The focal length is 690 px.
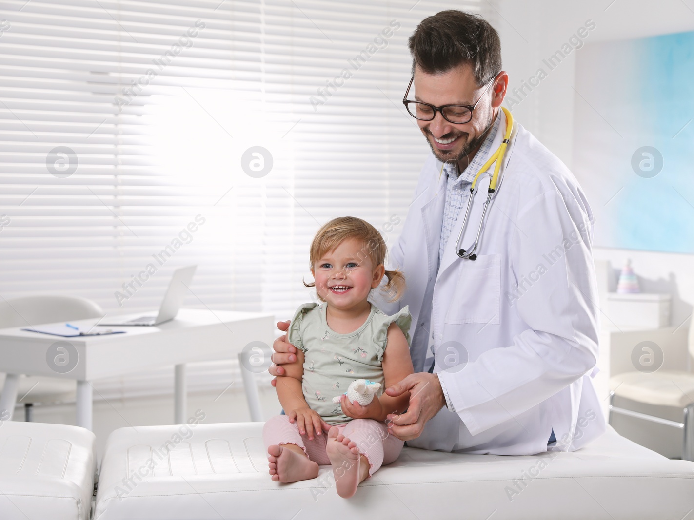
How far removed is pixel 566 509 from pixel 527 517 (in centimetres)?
8

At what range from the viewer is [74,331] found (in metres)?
2.51

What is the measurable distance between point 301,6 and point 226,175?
1.06 m

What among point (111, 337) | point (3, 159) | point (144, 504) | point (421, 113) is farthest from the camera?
point (3, 159)

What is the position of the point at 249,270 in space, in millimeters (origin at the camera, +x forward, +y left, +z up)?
(3757, 531, -58)

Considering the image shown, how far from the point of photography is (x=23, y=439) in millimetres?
1507

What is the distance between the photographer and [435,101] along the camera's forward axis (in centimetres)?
148

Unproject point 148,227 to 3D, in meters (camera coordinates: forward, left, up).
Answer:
(3.56, 1.02, 0.17)

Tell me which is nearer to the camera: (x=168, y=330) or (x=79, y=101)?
(x=168, y=330)

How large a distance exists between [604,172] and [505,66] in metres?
0.97

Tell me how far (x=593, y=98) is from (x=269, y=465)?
3.24 m

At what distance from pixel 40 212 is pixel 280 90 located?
139cm

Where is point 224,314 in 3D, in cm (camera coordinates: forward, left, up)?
(311, 55, -25)

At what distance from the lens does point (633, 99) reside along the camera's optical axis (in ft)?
11.7

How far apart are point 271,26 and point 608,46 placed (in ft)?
6.02

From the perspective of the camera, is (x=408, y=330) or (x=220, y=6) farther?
(x=220, y=6)

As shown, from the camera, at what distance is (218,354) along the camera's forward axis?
291cm

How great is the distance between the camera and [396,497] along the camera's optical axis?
4.22 feet

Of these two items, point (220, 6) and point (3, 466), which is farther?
point (220, 6)

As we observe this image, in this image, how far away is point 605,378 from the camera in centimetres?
328

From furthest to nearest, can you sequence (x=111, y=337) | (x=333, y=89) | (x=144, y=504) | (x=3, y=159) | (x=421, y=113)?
(x=333, y=89), (x=3, y=159), (x=111, y=337), (x=421, y=113), (x=144, y=504)

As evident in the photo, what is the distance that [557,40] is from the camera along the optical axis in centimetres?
403

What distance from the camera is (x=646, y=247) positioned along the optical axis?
3527mm
